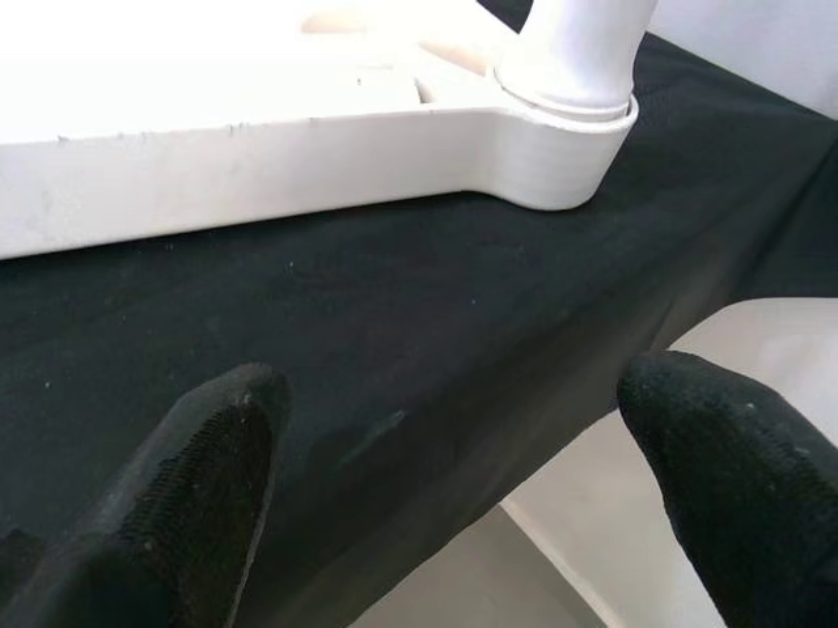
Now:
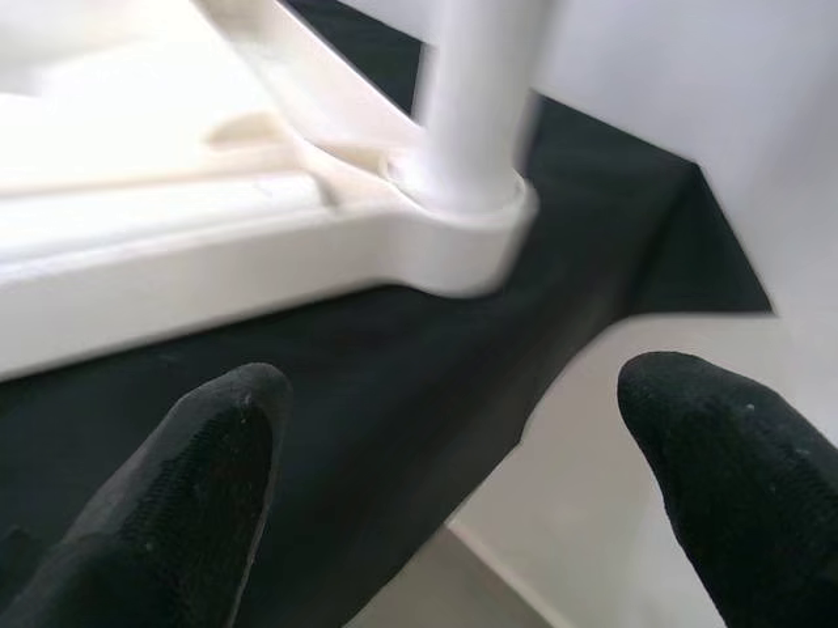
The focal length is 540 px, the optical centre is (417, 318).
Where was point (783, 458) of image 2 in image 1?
on the gripper
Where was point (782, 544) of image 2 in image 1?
on the gripper
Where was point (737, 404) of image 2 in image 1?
on the gripper
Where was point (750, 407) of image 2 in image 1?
on the gripper
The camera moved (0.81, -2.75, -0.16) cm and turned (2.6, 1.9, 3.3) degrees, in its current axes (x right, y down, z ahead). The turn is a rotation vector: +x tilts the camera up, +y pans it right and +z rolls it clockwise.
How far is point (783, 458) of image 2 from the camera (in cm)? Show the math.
In image 1: it moves with the camera, so can't triangulate
Estimated depth ~ 6.5 cm
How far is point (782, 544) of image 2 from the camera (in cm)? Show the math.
In image 1: it moves with the camera, so can't triangulate
Estimated depth ~ 6.4 cm
